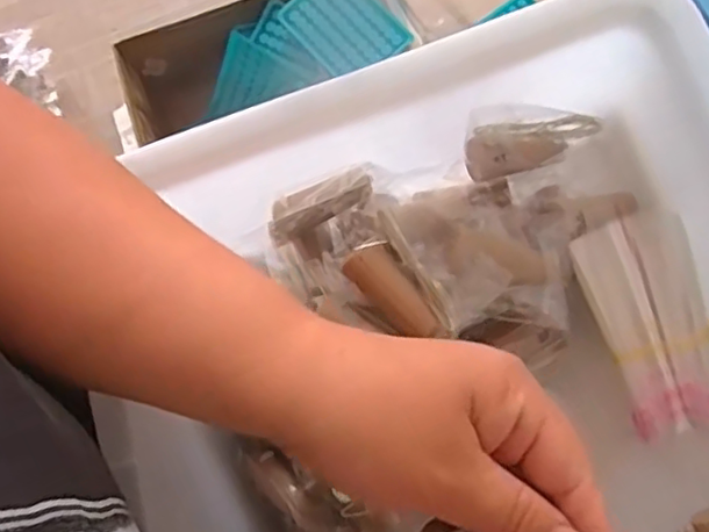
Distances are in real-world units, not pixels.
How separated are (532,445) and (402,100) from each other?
0.512 ft

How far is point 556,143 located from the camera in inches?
13.20

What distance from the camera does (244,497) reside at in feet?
1.243

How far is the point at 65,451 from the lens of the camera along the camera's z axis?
0.228 meters

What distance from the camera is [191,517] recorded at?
0.369 metres

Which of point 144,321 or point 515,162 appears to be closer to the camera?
point 144,321

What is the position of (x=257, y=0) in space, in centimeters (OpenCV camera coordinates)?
(-10.9, -30.2, 80.3)

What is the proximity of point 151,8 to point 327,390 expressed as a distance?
0.861m

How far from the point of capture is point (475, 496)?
0.220m

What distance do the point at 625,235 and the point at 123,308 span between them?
23.6 cm

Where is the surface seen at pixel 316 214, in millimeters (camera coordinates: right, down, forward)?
(-18, -25, 339)

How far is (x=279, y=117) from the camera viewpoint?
30.7cm

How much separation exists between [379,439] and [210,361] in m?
0.062

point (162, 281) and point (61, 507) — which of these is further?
point (162, 281)

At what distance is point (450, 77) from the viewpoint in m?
0.298

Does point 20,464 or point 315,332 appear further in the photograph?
point 315,332

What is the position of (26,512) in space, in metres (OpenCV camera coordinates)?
(-0.092, 0.069, 0.206)

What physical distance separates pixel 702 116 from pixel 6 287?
0.966 ft

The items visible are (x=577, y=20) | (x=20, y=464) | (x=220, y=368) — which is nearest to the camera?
(x=20, y=464)

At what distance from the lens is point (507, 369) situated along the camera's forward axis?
233mm

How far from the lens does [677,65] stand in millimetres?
297

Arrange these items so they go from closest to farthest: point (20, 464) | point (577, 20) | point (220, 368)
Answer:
point (20, 464) → point (220, 368) → point (577, 20)

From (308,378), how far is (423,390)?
0.037 metres
